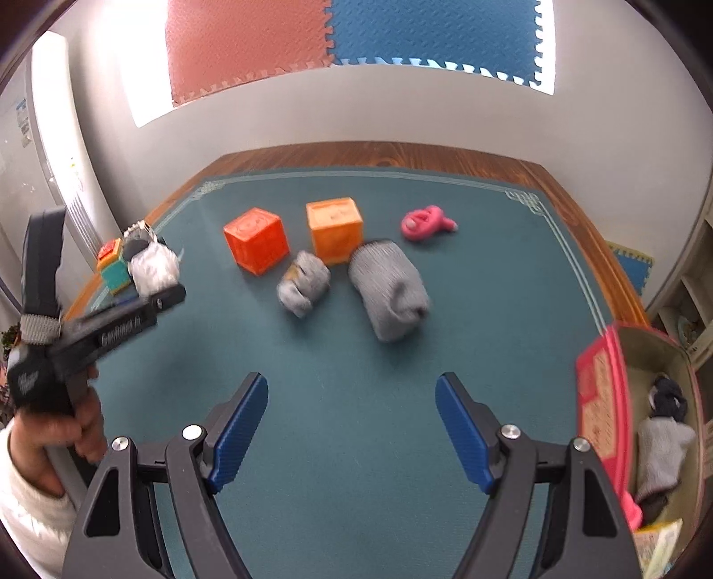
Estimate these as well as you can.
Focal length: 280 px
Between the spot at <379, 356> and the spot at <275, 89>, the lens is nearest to the spot at <379, 356>.
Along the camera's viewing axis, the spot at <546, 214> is 0.377 metres out.
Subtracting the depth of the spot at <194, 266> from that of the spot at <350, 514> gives -0.194 metres.
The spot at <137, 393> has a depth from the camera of 0.212 metres.
